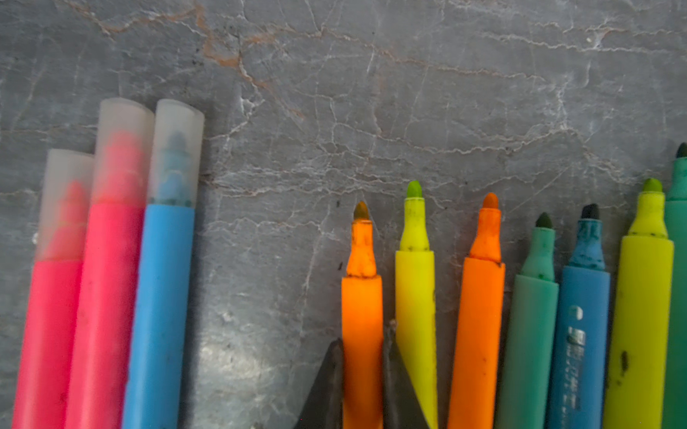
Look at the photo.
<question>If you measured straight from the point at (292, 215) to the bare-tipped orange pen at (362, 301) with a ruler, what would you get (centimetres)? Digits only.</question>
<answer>4.3</answer>
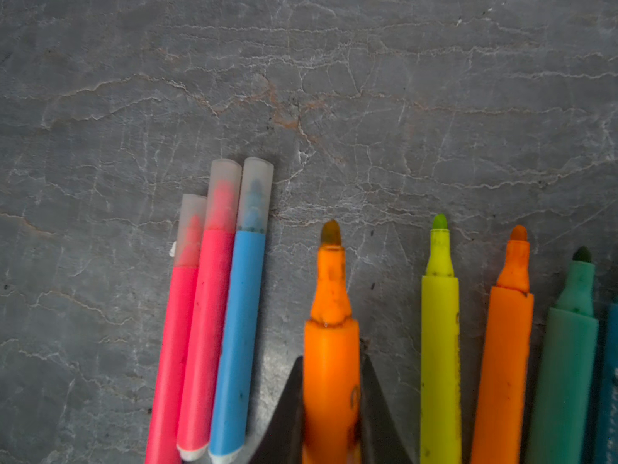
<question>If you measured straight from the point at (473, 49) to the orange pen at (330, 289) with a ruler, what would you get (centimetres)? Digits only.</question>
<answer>13.7</answer>
